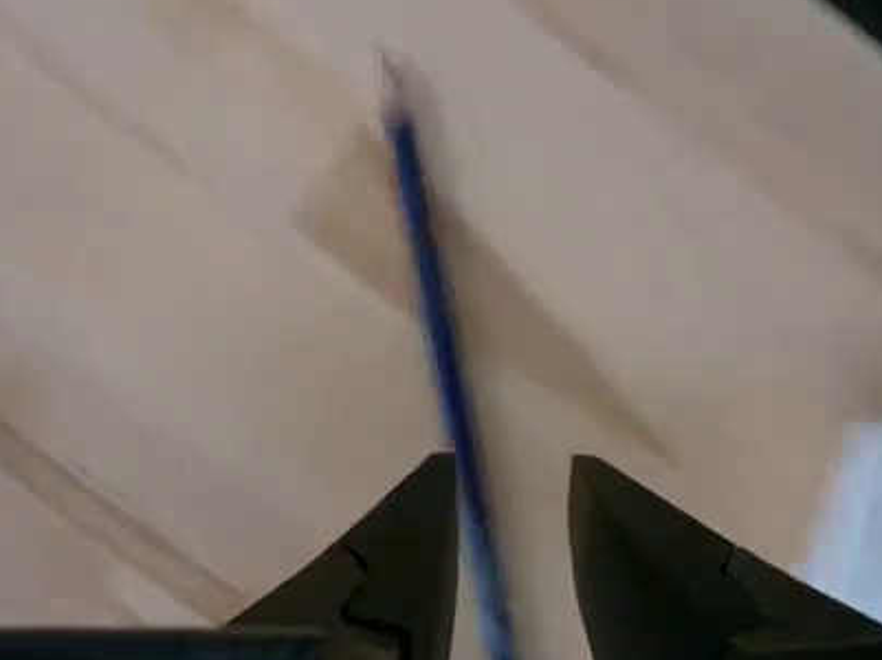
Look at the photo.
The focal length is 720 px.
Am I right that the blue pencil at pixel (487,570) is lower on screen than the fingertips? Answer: yes
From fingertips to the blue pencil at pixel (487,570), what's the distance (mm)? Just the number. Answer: 78
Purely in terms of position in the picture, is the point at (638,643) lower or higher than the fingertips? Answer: lower
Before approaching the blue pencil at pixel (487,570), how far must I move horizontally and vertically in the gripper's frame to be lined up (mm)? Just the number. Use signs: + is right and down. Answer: (-3, 55)
